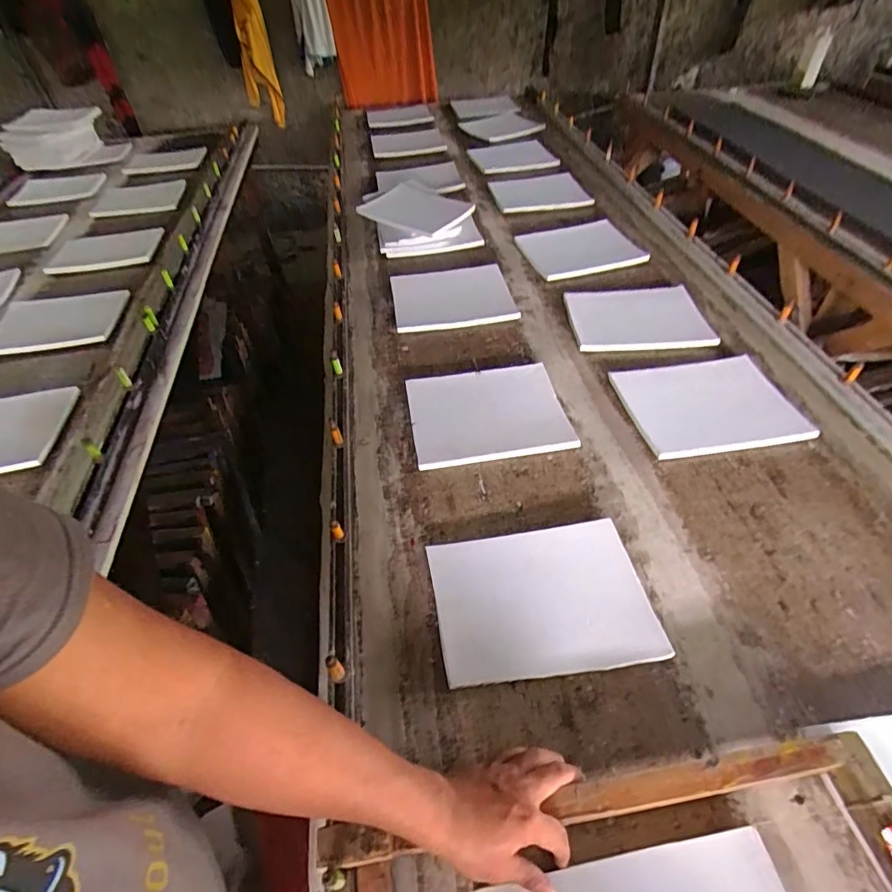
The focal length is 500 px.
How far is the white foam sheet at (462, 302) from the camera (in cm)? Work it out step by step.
Edge pixels: (393, 307), (510, 292)
Physical size ≈ 27.3 cm
Size in pixels = sqrt((510 - 393)^2 + (307 - 292)^2) = 118 px
Distance from the camera = focal length * physical size / size in pixels = 500 * 27.3 / 118 = 115.7 cm
